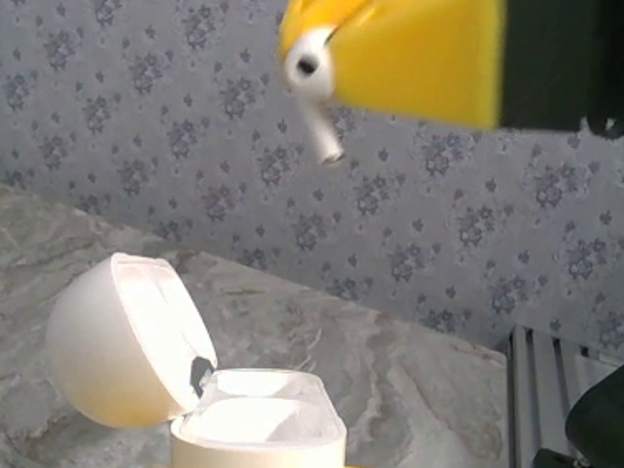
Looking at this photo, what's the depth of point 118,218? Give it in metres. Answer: About 0.830 m.
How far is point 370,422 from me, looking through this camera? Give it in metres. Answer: About 0.535 m.
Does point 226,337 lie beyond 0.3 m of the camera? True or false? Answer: True.
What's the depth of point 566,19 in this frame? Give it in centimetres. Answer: About 15.4 cm.
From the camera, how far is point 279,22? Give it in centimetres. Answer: About 69.8 cm.
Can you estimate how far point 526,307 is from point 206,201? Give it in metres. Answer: About 0.387 m.
